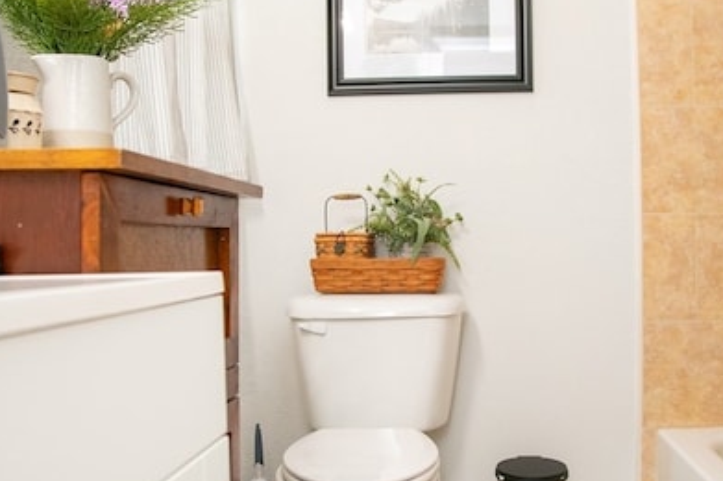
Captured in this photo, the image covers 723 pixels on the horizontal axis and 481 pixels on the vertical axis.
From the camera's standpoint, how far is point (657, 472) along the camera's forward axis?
2164 mm

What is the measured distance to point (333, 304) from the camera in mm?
2010

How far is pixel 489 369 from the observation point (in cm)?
226

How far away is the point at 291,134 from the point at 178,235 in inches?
48.6

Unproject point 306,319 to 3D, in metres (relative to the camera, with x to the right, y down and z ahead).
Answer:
(-0.15, 0.22, 2.02)

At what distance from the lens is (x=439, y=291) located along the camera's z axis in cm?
223

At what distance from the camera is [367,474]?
5.24ft

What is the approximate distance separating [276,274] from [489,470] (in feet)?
3.03

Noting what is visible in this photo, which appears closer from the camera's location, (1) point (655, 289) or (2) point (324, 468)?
(2) point (324, 468)

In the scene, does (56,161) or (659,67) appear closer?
(56,161)

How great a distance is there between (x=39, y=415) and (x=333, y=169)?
192 centimetres

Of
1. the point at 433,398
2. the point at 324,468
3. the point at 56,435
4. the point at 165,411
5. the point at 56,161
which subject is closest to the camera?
the point at 56,435

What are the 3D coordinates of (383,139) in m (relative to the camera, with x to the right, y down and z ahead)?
(0.07, -0.32, 2.31)

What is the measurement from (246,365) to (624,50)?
5.09ft

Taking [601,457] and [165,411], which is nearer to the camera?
[165,411]

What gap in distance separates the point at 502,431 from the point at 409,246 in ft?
2.17

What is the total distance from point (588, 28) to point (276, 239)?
46.4 inches

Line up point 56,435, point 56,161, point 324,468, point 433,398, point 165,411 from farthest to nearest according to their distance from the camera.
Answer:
point 433,398, point 324,468, point 56,161, point 165,411, point 56,435

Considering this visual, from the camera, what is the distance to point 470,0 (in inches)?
89.9

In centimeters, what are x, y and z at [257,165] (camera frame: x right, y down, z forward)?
(-32, -24, 236)

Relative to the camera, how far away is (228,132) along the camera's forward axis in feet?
7.20

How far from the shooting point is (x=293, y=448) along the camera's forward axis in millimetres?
1765

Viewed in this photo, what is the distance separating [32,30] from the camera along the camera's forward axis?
1.13 m
